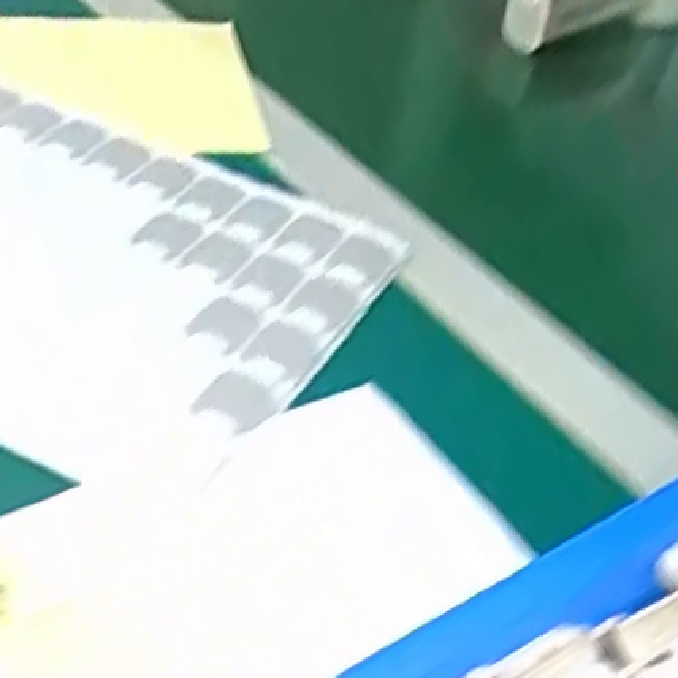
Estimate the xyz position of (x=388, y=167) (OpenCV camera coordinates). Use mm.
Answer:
(49, -172, 1158)

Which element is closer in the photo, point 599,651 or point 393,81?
point 599,651

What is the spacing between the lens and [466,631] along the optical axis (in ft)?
1.11

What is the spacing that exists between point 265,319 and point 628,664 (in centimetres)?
20.3

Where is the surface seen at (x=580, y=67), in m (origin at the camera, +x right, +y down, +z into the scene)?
(0.154, -0.173, 0.753)

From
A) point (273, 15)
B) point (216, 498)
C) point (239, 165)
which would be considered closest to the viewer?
point (216, 498)

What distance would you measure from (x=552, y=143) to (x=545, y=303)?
0.19 m

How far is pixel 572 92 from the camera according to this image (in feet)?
2.51

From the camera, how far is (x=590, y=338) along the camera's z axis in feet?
4.29

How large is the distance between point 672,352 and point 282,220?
34.42 inches

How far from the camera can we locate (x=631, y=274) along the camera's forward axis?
4.178ft

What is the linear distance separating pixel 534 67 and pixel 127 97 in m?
0.25

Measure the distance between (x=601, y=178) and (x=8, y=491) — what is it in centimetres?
94.0

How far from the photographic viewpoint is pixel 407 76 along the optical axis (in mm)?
1078

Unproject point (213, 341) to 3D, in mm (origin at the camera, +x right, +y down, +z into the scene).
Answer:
(-51, 1, 459)

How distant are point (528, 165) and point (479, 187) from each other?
5.4 cm

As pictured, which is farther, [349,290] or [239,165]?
[239,165]

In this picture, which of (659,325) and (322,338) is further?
(659,325)

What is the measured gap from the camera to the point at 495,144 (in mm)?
1169

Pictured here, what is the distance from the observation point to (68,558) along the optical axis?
1.201ft

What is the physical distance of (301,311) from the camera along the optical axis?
48.5 cm

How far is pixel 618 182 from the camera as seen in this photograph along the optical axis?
1.22 m

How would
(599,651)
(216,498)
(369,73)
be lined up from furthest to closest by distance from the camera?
(369,73), (216,498), (599,651)
